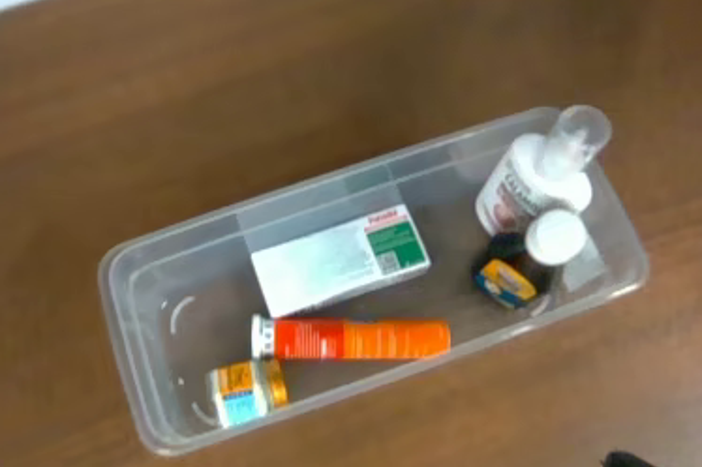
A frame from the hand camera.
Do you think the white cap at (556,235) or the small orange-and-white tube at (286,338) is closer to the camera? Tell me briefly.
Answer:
Looks like the white cap.
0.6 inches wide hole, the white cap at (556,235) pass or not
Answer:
nope
